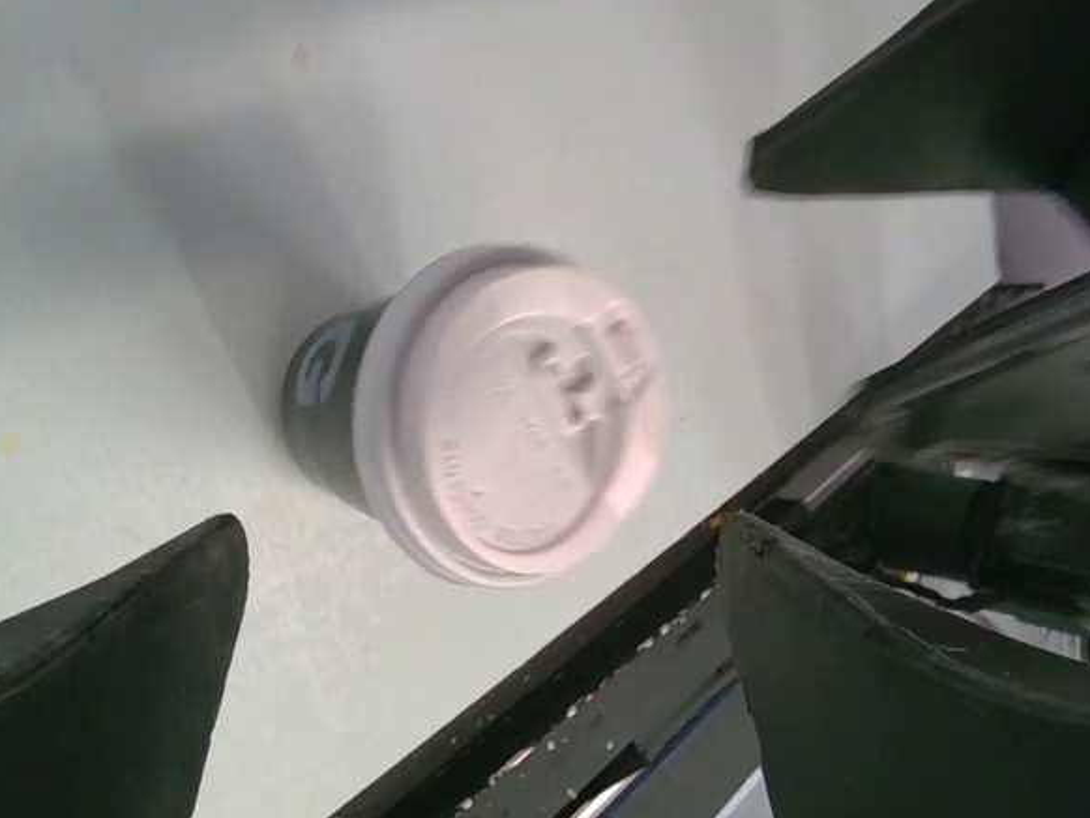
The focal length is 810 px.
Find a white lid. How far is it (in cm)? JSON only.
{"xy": [521, 452], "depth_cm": 20.2}
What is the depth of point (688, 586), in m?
0.411
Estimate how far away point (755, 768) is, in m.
0.447
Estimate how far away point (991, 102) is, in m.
0.183
